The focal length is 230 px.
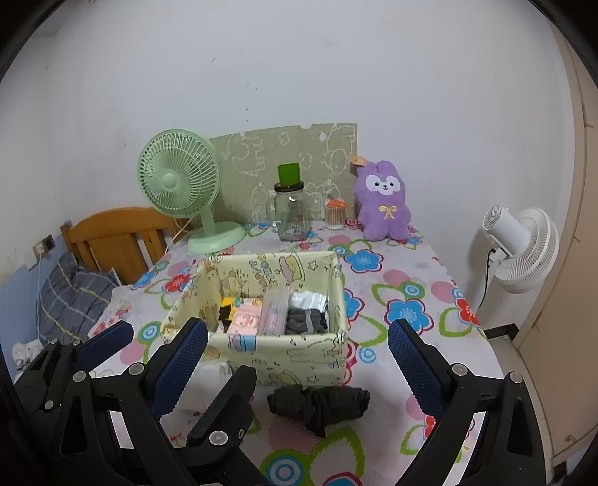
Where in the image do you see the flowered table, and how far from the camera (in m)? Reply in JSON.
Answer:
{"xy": [418, 270], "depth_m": 0.417}

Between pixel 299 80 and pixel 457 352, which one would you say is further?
pixel 299 80

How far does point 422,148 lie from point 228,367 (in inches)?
27.02

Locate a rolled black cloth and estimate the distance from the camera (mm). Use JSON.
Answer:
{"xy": [318, 405], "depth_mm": 192}

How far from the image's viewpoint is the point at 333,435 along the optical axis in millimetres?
184

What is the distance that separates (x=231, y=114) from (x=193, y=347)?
0.651 m

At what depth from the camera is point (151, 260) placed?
0.801 m

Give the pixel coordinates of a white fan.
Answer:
(523, 251)

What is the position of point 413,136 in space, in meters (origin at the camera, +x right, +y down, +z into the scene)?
(0.328, -0.337, 0.526)

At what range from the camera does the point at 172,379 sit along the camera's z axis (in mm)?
70

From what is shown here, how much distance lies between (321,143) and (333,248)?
293 mm

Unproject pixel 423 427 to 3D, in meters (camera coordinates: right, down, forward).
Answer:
(0.136, 0.184, 0.168)

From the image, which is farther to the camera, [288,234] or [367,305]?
[288,234]

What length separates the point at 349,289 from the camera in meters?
0.392

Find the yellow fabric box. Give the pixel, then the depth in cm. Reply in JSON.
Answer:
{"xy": [299, 355], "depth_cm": 20.1}

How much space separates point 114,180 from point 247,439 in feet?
3.140

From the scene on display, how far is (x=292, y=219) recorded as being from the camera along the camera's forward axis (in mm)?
538

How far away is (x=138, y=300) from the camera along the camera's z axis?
0.406 meters

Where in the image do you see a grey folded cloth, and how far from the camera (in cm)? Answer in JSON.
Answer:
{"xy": [306, 321], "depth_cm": 28.3}

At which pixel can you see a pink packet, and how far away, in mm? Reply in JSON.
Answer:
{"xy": [246, 321], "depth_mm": 291}

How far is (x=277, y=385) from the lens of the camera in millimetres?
238

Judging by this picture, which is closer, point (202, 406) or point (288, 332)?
point (202, 406)

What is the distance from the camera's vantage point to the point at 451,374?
61mm
